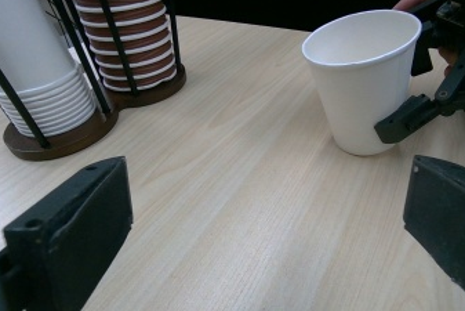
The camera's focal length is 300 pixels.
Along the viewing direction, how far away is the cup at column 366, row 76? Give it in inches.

around 7.7 in

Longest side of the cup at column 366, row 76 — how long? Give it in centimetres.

around 10.8 cm

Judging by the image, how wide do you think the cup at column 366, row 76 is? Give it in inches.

around 2.7 in

